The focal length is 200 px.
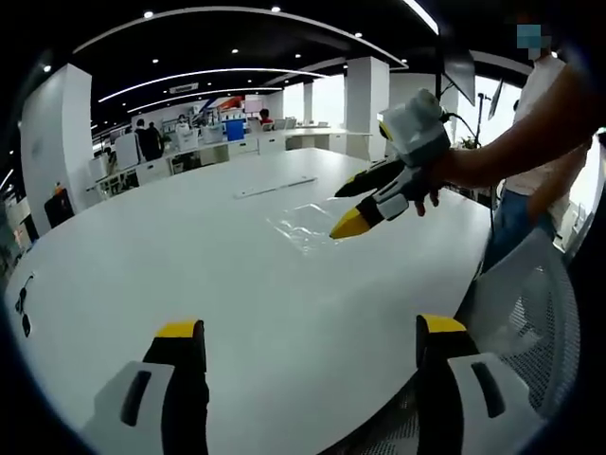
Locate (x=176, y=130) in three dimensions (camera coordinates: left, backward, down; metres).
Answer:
(3.448, -3.904, -2.595)

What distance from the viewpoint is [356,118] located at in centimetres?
414.5

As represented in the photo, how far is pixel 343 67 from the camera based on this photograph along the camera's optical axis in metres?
4.145

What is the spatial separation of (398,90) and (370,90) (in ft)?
3.116

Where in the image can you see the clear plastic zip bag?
[309,226]

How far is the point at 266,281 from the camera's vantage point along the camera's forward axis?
29.2cm

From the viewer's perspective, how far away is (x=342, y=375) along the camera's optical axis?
0.168m

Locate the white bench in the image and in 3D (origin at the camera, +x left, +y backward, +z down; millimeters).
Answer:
(189, 264), at (215, -312, 61)

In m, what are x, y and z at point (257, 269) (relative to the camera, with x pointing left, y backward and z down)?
(0.084, -0.312, 0.063)

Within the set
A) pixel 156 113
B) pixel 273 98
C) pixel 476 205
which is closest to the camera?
pixel 476 205

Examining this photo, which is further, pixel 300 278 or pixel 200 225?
pixel 200 225

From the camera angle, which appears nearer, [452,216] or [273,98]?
[452,216]

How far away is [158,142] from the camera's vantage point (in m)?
1.633

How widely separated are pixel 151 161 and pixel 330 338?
232.8 centimetres

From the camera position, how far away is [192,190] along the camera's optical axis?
0.650 meters

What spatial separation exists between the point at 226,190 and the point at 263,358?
1.868ft

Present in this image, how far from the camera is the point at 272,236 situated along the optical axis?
0.397 meters

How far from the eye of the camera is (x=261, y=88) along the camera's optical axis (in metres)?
5.730

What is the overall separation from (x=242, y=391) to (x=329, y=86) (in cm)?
643.9
